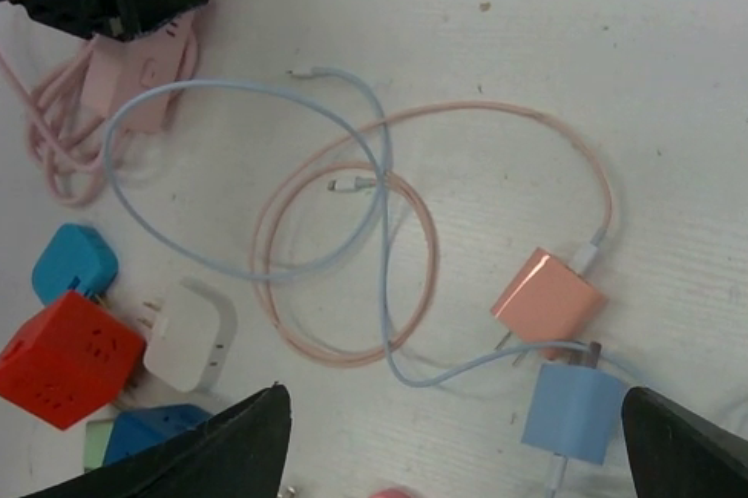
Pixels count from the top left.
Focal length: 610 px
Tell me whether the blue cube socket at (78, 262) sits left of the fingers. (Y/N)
Y
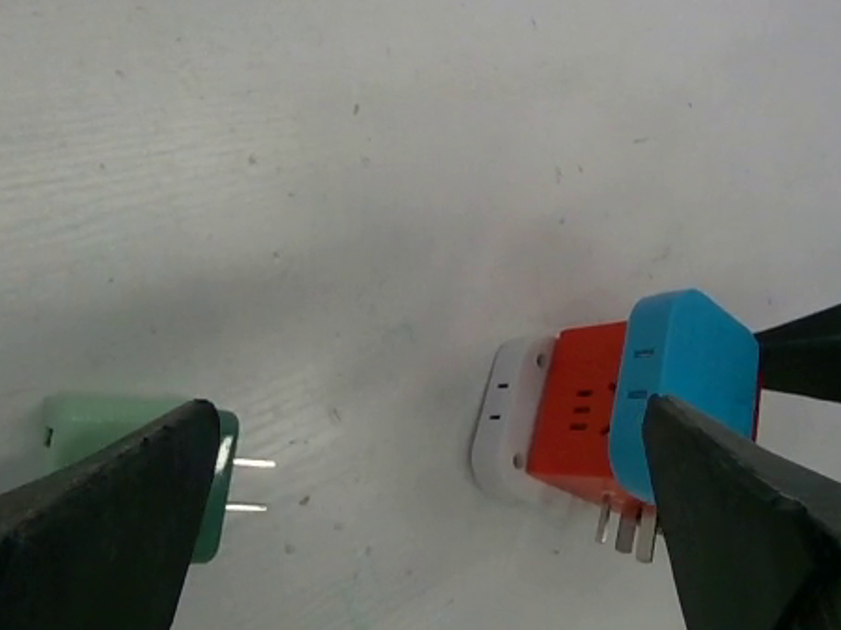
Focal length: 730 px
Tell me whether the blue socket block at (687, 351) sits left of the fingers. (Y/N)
N
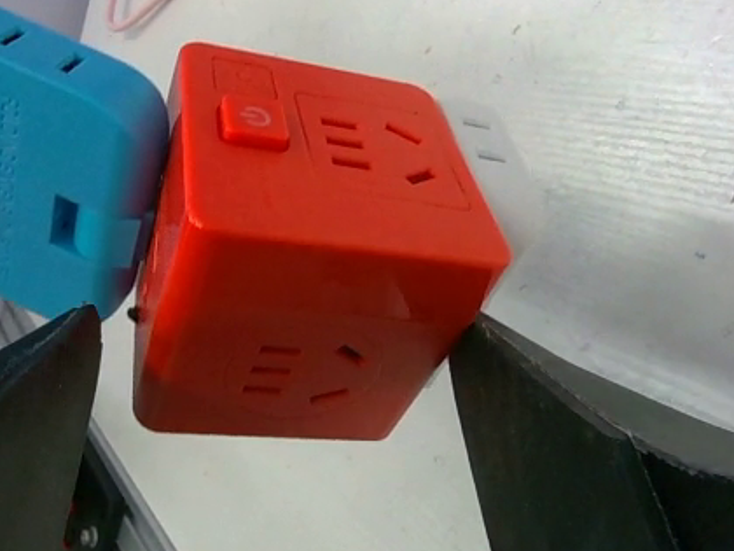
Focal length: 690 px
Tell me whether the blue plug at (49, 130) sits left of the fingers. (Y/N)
Y
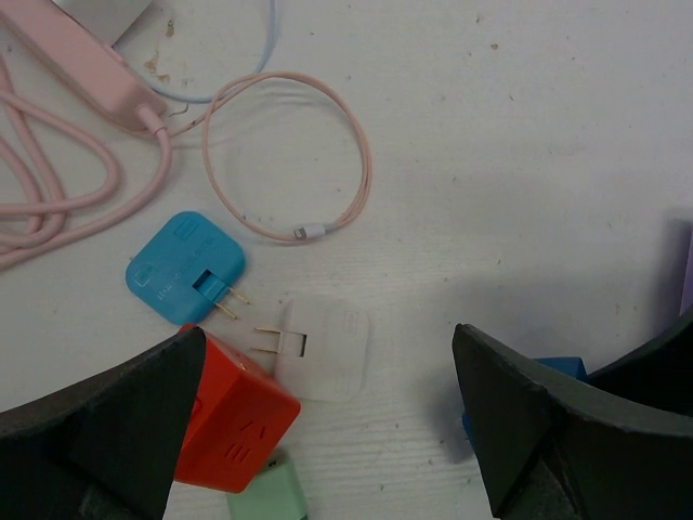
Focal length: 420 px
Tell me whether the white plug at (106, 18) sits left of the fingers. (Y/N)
Y
